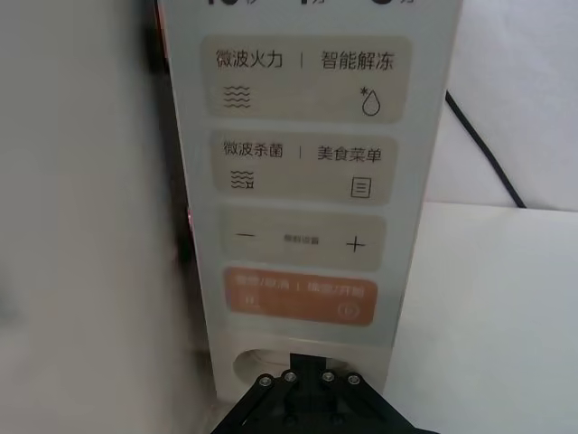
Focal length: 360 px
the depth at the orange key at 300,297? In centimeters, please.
The depth is 13.6 centimeters.

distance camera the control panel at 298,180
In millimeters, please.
113 millimeters.

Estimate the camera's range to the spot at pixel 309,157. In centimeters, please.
Maybe 10.9 centimeters.

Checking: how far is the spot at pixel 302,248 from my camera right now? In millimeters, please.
Approximately 125 millimeters.

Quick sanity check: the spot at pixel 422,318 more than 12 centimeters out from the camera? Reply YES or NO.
YES

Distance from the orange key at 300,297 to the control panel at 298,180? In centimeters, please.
Around 4.8 centimeters, point to point.

